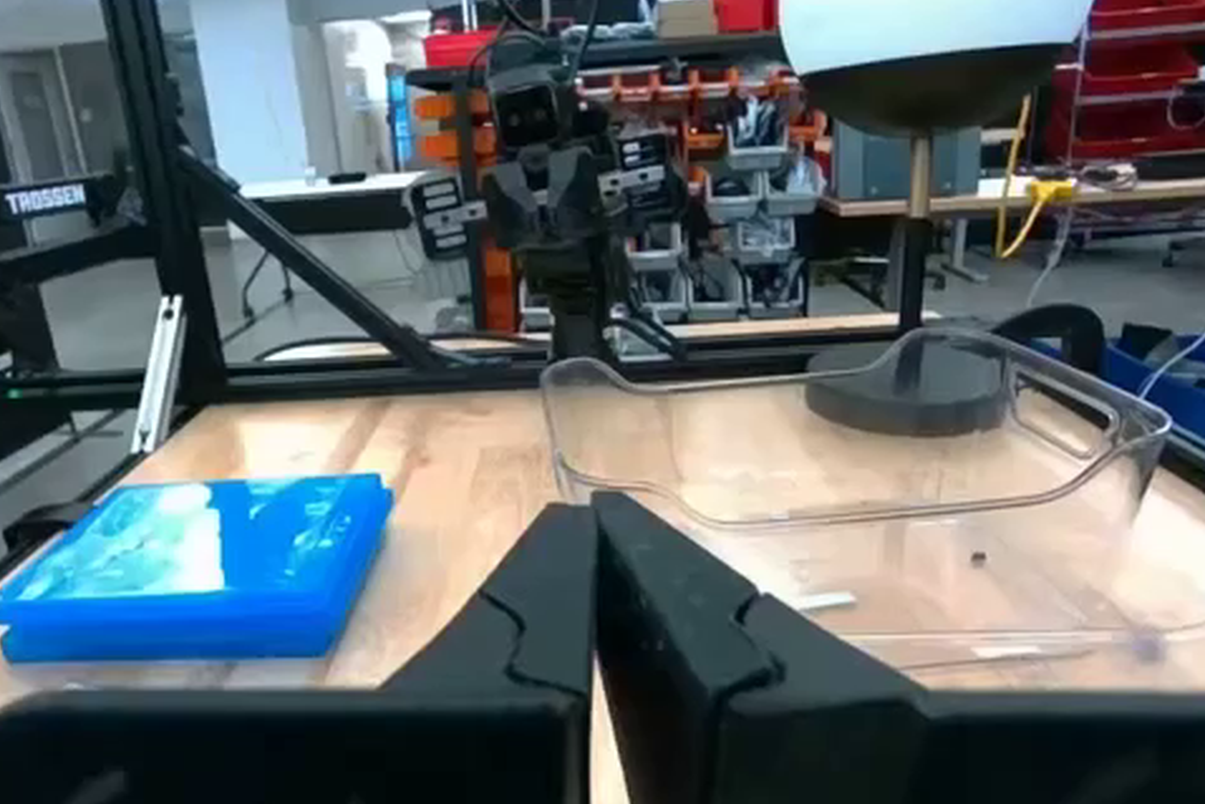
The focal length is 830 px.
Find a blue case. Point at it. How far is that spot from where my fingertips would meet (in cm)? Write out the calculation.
Where the fingertips would meet: pixel (594, 520), depth ≈ 10.9 cm
Blue case: pixel (207, 568), depth ≈ 42.9 cm
Forward = object depth - fingertip depth = 42.9 - 10.9 = 32.0 cm
Right of the fingertips ≈ -17.1 cm
Down from the fingertips ≈ 8.0 cm
Distance = √(forward² + right² + down²) = √(32.0² + (-17.1)² + 8.0²) = 37.2 cm
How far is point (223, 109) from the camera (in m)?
4.60
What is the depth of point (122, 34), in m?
0.68
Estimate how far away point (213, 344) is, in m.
0.76
